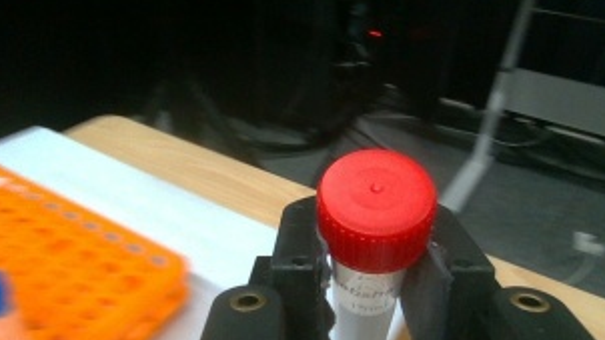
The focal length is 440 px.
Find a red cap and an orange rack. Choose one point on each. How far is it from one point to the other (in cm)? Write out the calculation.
Red cap: pixel (375, 191), depth ≈ 7.8 cm
Orange rack: pixel (95, 279), depth ≈ 28.5 cm
Gap across the image ≈ 16.5 cm
Depth gap = 28.5 − 7.8 = 20.7 cm
Straight-line distance = √(gap across the image² + depth gap²) = √(16.5² + 20.7²) = 26.5 cm
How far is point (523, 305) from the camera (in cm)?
6.9
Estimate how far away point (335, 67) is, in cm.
159.7
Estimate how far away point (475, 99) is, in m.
2.037
